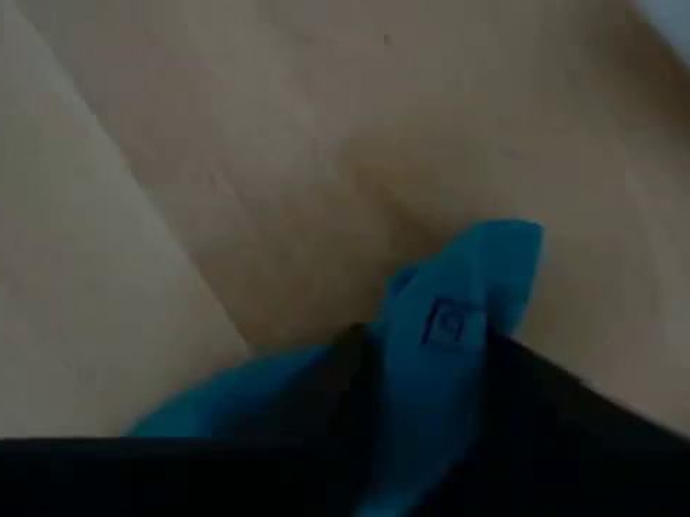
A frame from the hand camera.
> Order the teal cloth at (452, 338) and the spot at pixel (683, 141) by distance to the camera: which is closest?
That's the teal cloth at (452, 338).
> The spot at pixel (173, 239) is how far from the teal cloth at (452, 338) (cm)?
7.7 centimetres or so.
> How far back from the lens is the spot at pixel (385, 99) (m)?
The spot at pixel (385, 99) sits about 0.115 metres away.
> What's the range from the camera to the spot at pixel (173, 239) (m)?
I'd estimate 0.126 metres.
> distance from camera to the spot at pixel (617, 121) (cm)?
It's roughly 11.3 centimetres from the lens.
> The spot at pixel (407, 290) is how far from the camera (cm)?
I'd say 9.4 centimetres.
